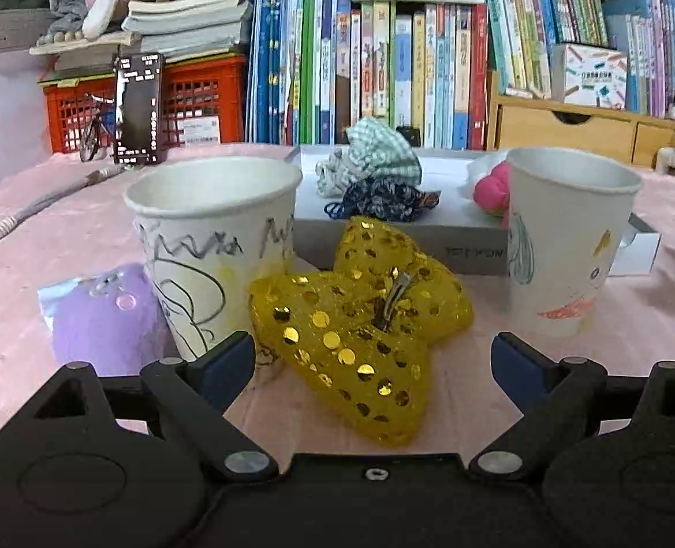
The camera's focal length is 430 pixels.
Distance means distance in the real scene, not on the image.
- spatial distance the point at (390, 409) to the point at (501, 502): 9.7 cm.
- Euclidean the point at (107, 82)–the point at (268, 432): 62.3 cm.
- nearer the camera, the point at (369, 327) or the point at (501, 502): The point at (501, 502).
- d_depth(the point at (107, 82), the point at (268, 432)): 38.9 cm.
- the point at (390, 409) distance from lens: 14.8 cm.
- front-most of the point at (267, 413), the point at (104, 26): The point at (267, 413).
- 3D dist the point at (267, 413) to the point at (369, 327): 5.8 cm.
